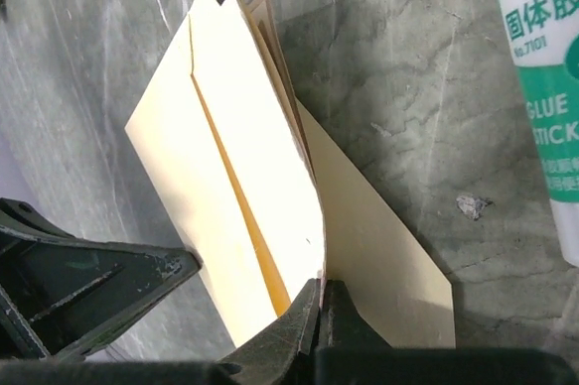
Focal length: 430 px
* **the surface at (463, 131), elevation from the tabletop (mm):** 0
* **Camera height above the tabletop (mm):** 86
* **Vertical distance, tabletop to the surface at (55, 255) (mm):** 57
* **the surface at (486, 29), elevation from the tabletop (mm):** 0
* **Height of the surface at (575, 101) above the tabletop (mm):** 19
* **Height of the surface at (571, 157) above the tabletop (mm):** 19
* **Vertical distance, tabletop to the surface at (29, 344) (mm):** 84
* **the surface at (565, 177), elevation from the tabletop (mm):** 19
